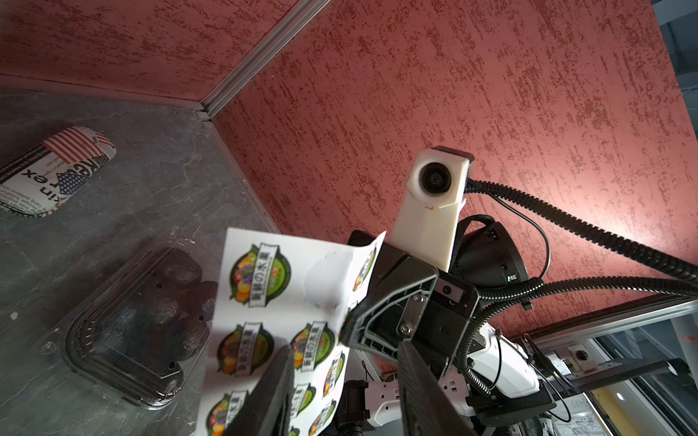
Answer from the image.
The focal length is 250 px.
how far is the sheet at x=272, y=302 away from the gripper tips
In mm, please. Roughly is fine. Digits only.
36

